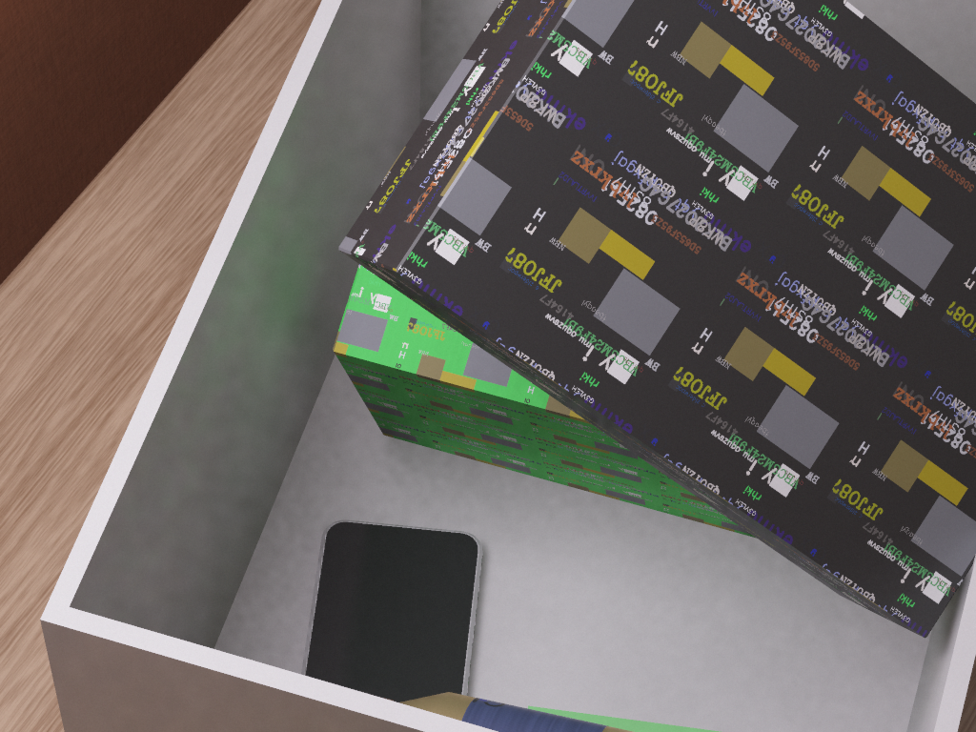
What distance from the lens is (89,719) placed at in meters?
0.978

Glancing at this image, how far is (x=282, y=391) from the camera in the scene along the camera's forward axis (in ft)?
3.815

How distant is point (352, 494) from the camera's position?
3.968 ft

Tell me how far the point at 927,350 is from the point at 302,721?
0.244 metres

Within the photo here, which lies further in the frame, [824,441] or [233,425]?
[233,425]

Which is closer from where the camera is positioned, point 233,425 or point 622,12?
point 622,12

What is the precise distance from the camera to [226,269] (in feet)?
3.330

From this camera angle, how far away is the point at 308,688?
0.914 metres

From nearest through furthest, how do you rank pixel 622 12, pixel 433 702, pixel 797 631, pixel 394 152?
pixel 622 12 → pixel 433 702 → pixel 797 631 → pixel 394 152

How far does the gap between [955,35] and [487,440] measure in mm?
255

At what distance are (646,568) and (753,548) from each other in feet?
0.156

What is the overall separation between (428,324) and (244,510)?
0.136m

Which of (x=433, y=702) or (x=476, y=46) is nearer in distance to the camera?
(x=476, y=46)

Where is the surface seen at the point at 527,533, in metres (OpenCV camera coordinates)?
(0.017, 0.072, 1.201)

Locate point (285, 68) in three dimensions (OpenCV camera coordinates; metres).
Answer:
(-0.098, -0.144, 1.346)

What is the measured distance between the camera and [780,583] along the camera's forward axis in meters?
1.190

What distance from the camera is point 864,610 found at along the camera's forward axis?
3.885 ft

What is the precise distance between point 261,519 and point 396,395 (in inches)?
4.15

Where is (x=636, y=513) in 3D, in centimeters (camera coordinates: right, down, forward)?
(6.4, 6.4, 120.8)

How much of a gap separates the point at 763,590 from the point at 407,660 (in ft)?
0.515

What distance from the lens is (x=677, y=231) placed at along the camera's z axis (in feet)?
2.961

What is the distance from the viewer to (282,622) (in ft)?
3.849

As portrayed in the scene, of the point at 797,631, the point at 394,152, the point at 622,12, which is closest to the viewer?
the point at 622,12
